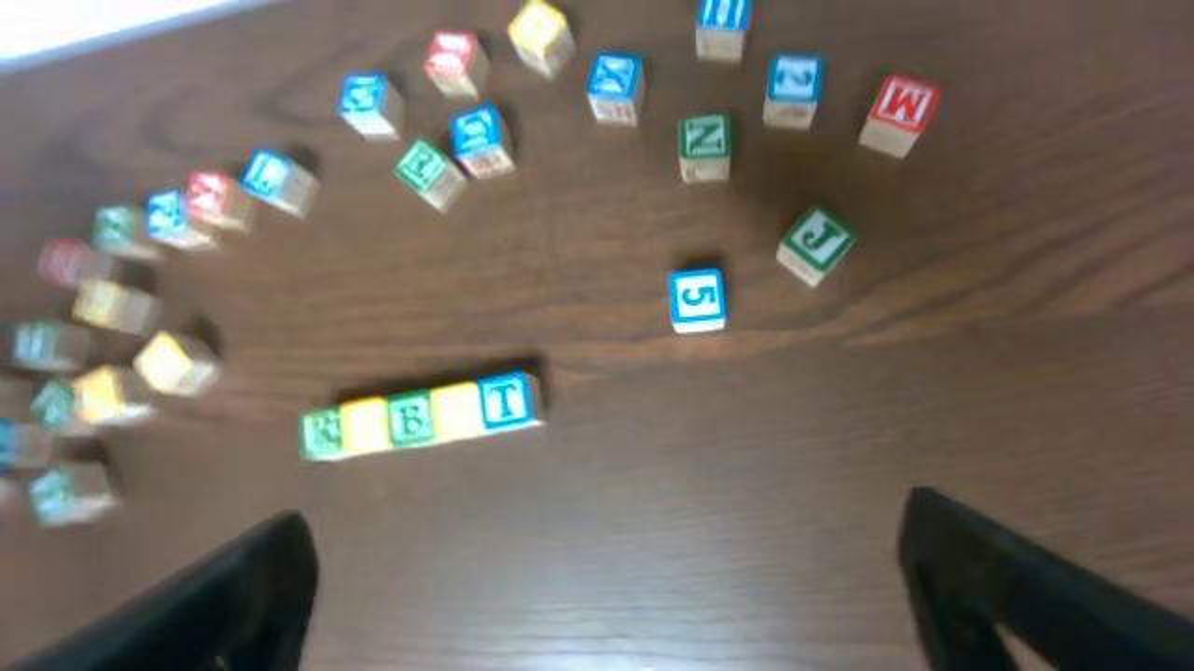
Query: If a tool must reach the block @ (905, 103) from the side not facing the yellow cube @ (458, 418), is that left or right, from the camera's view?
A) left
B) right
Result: B
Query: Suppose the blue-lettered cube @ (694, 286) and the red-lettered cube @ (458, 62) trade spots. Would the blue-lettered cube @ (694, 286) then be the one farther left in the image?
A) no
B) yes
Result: B
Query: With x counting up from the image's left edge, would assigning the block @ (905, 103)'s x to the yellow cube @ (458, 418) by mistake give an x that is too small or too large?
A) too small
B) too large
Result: B
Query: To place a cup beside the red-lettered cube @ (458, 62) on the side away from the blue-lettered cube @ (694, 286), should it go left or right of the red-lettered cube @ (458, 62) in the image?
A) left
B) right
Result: A
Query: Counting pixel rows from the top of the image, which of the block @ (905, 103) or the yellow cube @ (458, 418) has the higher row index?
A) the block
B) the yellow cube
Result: B
